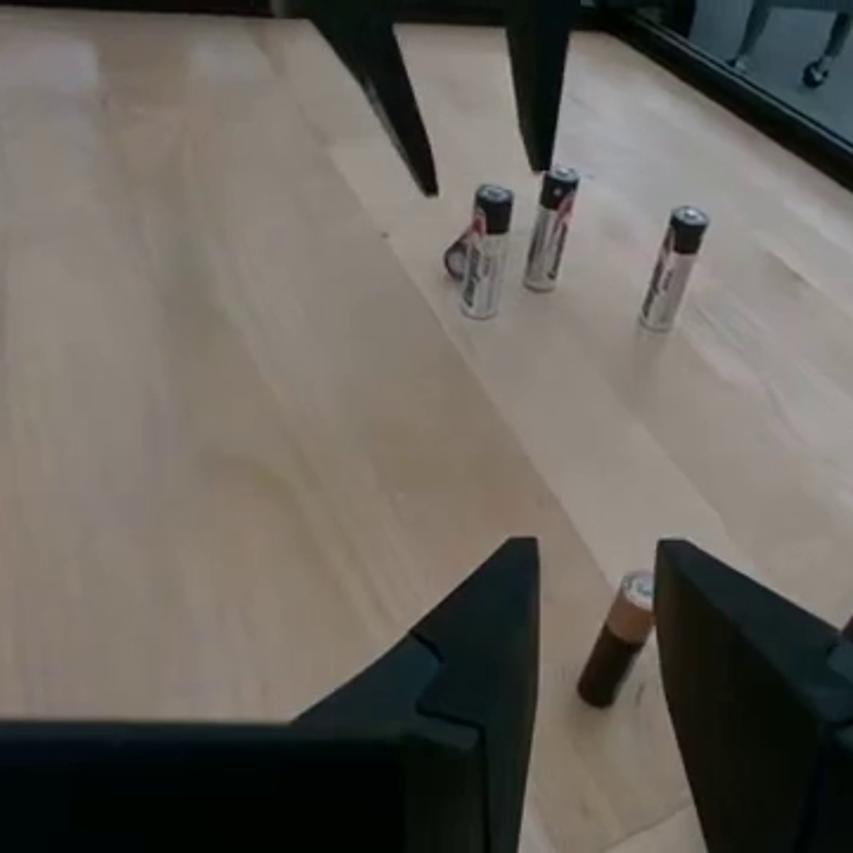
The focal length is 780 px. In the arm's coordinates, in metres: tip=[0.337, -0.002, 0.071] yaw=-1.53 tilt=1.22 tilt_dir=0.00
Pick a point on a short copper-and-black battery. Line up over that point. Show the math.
Short copper-and-black battery: at (612, 640)
Going straight down, the gripper lands at: (538, 809)
Offset right in the image ≈ 0.013 m
Offset up in the image ≈ 0.025 m
Image right, in the arm's axes = (cos(yaw), sin(yaw)) = (cos(-1.53), sin(-1.53)) = (0.041, -0.999)
Image up, in the arm's axes = (-sin(yaw), cos(yaw)) = (0.999, 0.041)
Move = offset right · image right + offset up · image up = 0.013 · (0.041, -0.999) + 0.025 · (0.999, 0.041) = (0.026, -0.012) m
Target = tip + move = (0.337, -0.002) + (0.026, -0.012) = (0.363, -0.014) m
Distance to move = √(0.026² + (-0.012)²) = 0.029 m
Already lined up (within 0.02 m)? 0.029 ≥ 0.02, so no
